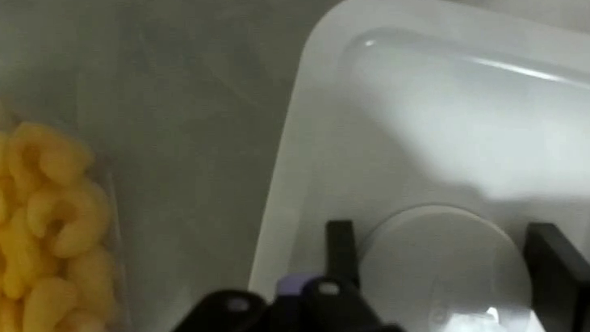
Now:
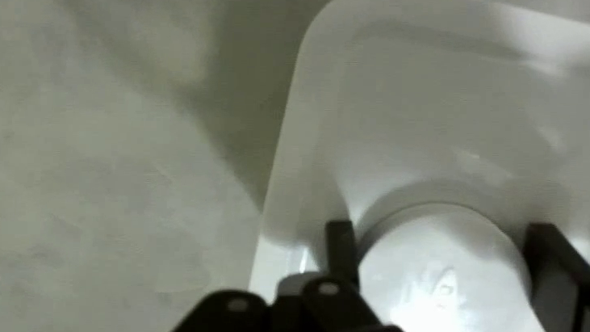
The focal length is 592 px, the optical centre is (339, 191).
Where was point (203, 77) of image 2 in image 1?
out of view
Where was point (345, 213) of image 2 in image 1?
moved
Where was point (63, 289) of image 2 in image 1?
out of view
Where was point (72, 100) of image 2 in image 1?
out of view
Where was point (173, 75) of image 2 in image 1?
out of view
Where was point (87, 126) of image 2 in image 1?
out of view
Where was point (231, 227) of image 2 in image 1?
out of view
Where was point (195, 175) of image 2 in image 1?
out of view
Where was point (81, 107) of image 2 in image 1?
out of view
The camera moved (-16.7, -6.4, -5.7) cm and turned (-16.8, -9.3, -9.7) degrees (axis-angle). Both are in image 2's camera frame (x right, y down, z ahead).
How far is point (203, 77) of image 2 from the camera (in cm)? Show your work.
Same point in image 1: out of view, so can't triangulate
Estimated depth ~ 33.4 cm
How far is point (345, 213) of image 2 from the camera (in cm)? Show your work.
Same point in image 1: it moved, so can't triangulate
Estimated depth ~ 18.3 cm
